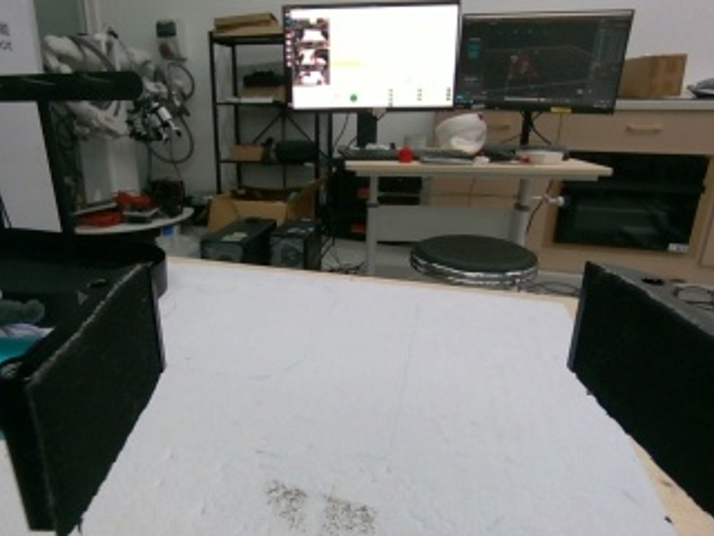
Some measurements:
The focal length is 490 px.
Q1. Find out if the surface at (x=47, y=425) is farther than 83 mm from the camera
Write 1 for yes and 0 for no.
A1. 0

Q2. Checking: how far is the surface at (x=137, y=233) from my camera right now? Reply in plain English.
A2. I'd say 2866 mm.

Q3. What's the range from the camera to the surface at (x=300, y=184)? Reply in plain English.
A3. Roughly 3357 mm.

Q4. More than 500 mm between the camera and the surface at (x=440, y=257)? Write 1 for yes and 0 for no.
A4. 1

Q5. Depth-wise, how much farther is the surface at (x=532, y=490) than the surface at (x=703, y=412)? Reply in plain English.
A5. Estimated 158 mm.

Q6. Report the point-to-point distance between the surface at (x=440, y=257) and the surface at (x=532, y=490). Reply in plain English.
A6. ~1032 mm

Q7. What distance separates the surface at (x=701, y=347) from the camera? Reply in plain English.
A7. Approximately 74 mm.

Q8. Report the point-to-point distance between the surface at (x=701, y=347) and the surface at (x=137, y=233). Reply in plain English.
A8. Roughly 3130 mm in a straight line.

